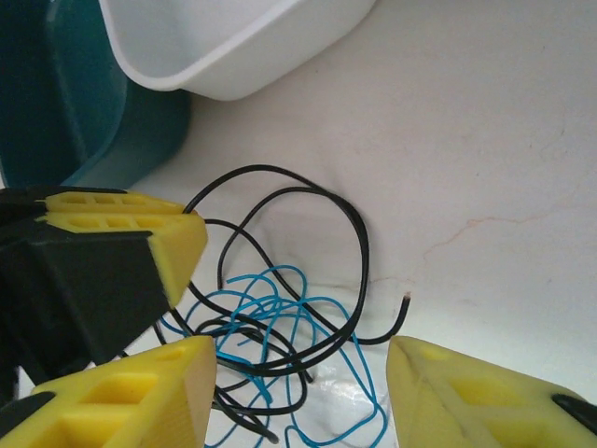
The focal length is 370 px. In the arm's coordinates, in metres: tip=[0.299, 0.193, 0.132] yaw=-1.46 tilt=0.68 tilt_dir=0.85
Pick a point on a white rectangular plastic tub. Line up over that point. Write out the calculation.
White rectangular plastic tub: pixel (230, 53)
Spot straight below the gripper: (406, 290)
Error right in the image ~ -0.068 m
Error up in the image ~ 0.116 m
Image right, in the arm's axes = (cos(yaw), sin(yaw)) = (cos(-1.46), sin(-1.46)) = (0.111, -0.994)
Image up, in the arm's axes = (-sin(yaw), cos(yaw)) = (0.994, 0.111)
Move = error right * image right + error up * image up = -0.068 * (0.111, -0.994) + 0.116 * (0.994, 0.111) = (0.108, 0.080) m
Target = tip + move = (0.299, 0.193) + (0.108, 0.080) = (0.407, 0.273) m
Distance to move = sqrt(0.108**2 + 0.080**2) = 0.134 m
Lined up before the move (within 0.02 m)? 0.134 >= 0.02, so no
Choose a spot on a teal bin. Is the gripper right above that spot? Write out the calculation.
Teal bin: pixel (79, 125)
Spot straight below the gripper: (406, 290)
Error right in the image ~ -0.297 m
Error up in the image ~ 0.128 m
Image right, in the arm's axes = (cos(yaw), sin(yaw)) = (cos(-1.46), sin(-1.46)) = (0.111, -0.994)
Image up, in the arm's axes = (-sin(yaw), cos(yaw)) = (0.994, 0.111)
Move = error right * image right + error up * image up = -0.297 * (0.111, -0.994) + 0.128 * (0.994, 0.111) = (0.094, 0.309) m
Target = tip + move = (0.299, 0.193) + (0.094, 0.309) = (0.393, 0.502) m
Distance to move = sqrt(0.094**2 + 0.309**2) = 0.323 m
Lined up (within 0.02 m)? 0.323 >= 0.02, so no
